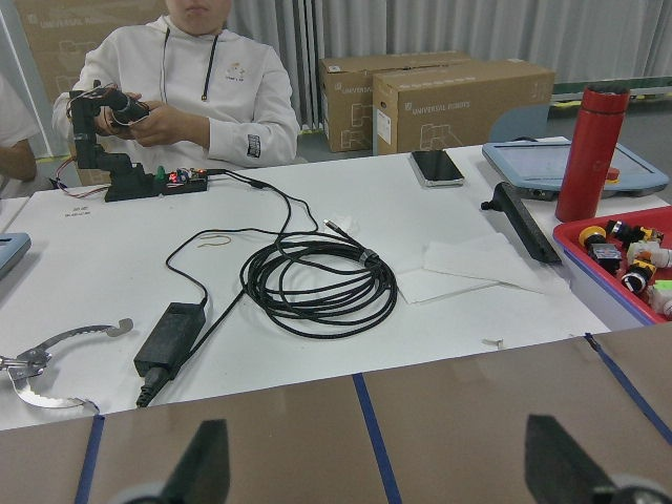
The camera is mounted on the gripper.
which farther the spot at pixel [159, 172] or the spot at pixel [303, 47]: the spot at pixel [303, 47]
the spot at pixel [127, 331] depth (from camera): 64 cm
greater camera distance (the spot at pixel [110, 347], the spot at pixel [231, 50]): the spot at pixel [231, 50]
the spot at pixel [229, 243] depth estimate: 81 cm
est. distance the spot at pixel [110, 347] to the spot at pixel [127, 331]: 3 cm
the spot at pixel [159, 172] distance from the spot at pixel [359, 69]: 197 cm
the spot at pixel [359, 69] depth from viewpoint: 272 cm
